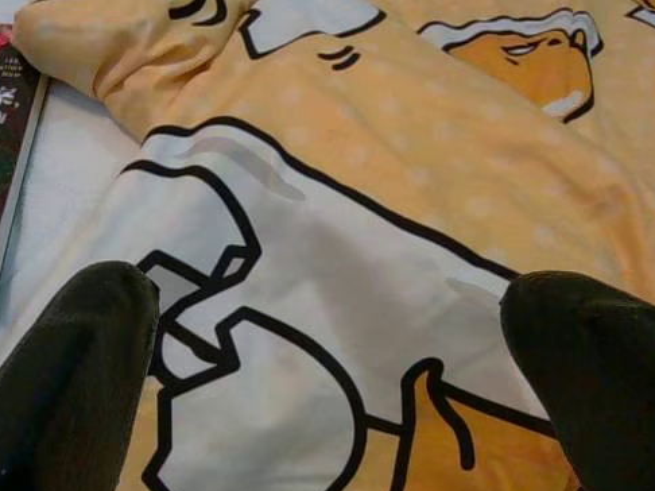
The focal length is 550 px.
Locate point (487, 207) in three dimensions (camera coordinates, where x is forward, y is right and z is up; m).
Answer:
(0.250, 0.071, 0.017)

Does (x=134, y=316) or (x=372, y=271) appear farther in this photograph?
(x=372, y=271)

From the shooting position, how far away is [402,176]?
253mm

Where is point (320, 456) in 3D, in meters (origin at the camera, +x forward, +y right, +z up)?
(0.231, -0.003, -0.089)

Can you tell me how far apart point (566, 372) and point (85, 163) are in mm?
257

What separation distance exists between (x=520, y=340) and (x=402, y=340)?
12.8 cm

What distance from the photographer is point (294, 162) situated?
0.253 metres

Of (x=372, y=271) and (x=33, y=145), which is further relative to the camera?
(x=33, y=145)

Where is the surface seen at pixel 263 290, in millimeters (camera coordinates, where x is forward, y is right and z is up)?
(240, -28, -20)

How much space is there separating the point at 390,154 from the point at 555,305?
178 mm

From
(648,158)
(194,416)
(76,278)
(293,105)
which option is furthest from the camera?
(648,158)

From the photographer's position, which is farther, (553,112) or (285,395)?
(553,112)

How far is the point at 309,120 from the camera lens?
0.880 ft

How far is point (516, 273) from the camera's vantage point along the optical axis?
0.755 ft

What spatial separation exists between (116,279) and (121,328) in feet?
0.033

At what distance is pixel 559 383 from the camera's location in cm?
9.0

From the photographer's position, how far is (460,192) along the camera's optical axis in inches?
9.95

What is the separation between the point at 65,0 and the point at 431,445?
279mm

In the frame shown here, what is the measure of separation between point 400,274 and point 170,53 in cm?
17.0

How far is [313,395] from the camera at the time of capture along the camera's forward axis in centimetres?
23.2

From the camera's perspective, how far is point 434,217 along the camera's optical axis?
9.48 inches

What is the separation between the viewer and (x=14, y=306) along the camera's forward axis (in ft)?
0.737

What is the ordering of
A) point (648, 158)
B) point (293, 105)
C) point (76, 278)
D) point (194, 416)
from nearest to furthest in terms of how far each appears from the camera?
point (76, 278) < point (194, 416) < point (293, 105) < point (648, 158)
